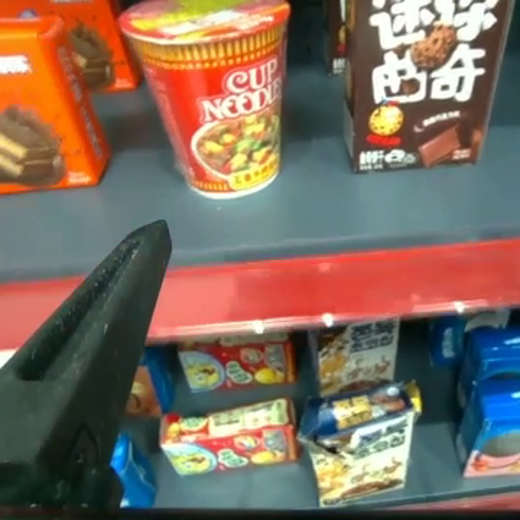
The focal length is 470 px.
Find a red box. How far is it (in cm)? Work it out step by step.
Location: (240, 361)
Opposite edges: (182, 367), (294, 357)
Apparent span = √((294 − 182)² + (367 − 357)²) = 112 px
True span ≈ 15.4 cm
Depth = focal length × true span ÷ apparent span = 470 × 15.4 ÷ 112 = 64.6 cm
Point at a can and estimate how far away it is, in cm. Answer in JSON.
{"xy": [208, 42], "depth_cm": 22.4}
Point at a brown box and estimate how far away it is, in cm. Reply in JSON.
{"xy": [423, 51], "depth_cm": 27.6}
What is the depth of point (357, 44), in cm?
26.8
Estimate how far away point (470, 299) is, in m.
0.27
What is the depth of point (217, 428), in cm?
55.0
